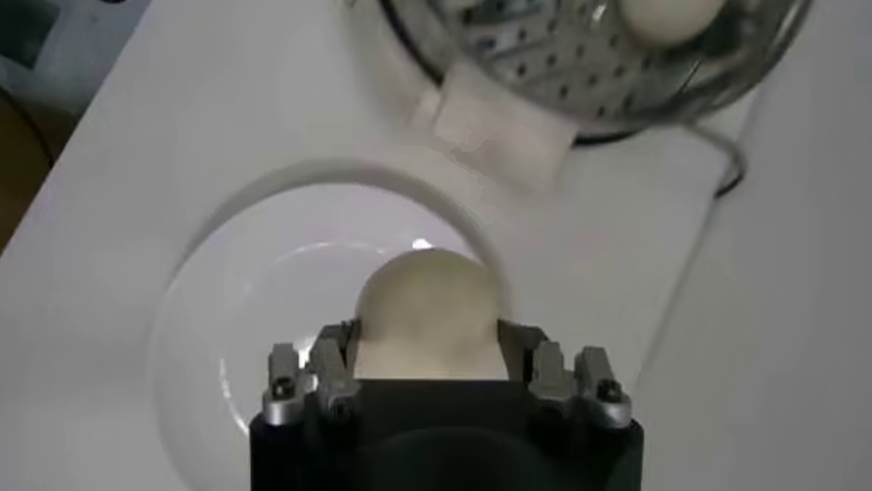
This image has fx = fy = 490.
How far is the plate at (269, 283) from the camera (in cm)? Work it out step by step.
Physical size ~ 28.2 cm
Edges: (159, 430), (395, 194)
Apparent size = sqrt((395 - 159)**2 + (430 - 194)**2) = 334 px
Depth = focal length * physical size / apparent size = 490 * 28.2 / 334 = 41.4 cm
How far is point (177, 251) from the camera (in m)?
0.42
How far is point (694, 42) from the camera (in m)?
0.37
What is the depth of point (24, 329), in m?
0.40
